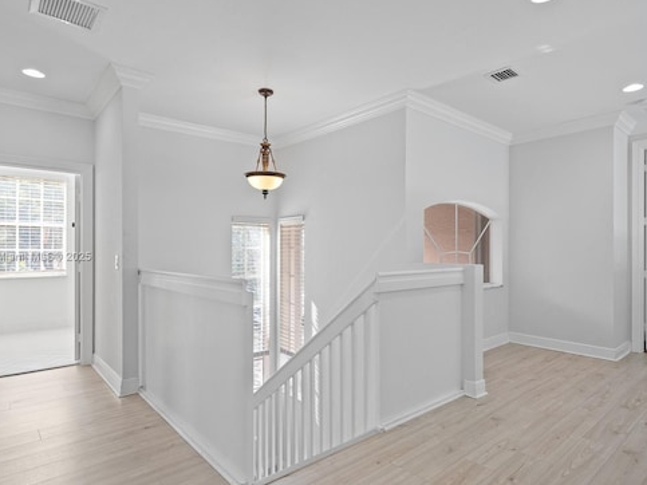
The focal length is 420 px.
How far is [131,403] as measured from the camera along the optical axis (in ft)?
11.7

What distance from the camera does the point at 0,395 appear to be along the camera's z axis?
12.5 ft

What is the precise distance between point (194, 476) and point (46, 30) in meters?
3.29

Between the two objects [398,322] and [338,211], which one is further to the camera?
[338,211]

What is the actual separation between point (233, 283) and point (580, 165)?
15.1 ft

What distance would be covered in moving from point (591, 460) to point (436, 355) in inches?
46.9

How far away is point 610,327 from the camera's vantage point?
4.56 metres

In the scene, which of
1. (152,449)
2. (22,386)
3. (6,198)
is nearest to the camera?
(152,449)

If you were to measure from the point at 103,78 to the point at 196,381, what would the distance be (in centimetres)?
296

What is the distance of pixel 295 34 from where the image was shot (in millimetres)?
3191

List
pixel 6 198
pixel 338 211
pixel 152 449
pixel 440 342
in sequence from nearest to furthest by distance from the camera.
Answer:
pixel 152 449 → pixel 440 342 → pixel 338 211 → pixel 6 198

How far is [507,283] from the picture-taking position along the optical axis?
219 inches

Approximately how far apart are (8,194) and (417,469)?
7555mm

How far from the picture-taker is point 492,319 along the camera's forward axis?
5.28 meters

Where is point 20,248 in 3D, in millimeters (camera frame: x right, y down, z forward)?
(-4881, 108, 7085)

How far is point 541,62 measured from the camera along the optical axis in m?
3.50

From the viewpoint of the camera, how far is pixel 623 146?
193 inches

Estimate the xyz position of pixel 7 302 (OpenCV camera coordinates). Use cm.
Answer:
(-500, 96, 694)

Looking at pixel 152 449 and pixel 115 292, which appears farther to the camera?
pixel 115 292

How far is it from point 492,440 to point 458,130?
3.51 meters

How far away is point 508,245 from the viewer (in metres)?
5.62

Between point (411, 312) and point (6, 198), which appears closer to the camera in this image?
point (411, 312)

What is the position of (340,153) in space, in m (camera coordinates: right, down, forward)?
(0.23, -1.08, 5.14)
